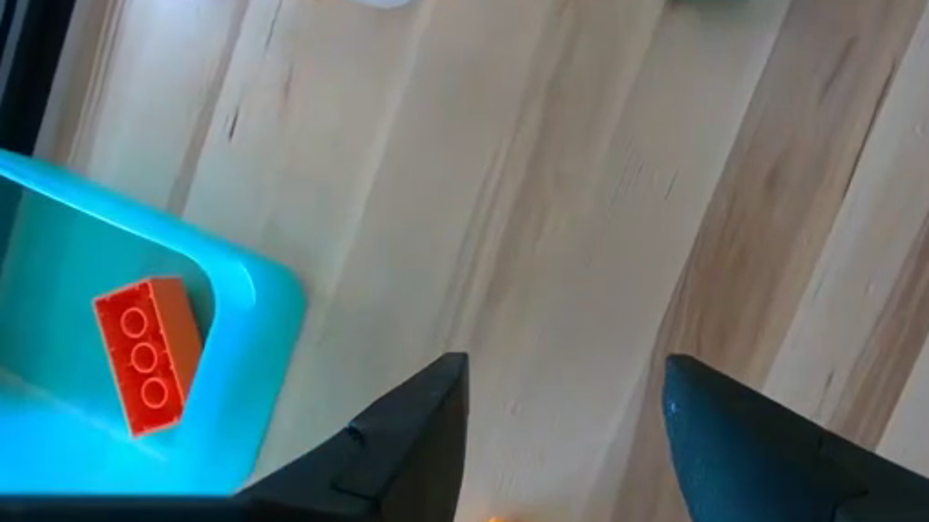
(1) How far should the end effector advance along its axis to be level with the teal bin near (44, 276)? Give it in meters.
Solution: Something like 0.179m.
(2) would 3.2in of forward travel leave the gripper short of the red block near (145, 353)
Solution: Yep.
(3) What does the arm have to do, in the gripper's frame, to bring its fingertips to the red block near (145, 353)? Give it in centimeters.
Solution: It's 17.7cm to the left, 6.3cm down and 13.5cm forward.
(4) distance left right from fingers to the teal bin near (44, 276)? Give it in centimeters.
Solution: Looks like 25.1cm to the left.
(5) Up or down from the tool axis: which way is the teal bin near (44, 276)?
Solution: To aim directly at the teal bin near (44, 276), the end effector must shift, in its own frame, down.
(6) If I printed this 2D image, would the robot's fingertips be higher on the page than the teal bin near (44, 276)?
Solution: Nope.
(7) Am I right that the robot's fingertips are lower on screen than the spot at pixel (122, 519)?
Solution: Nope.
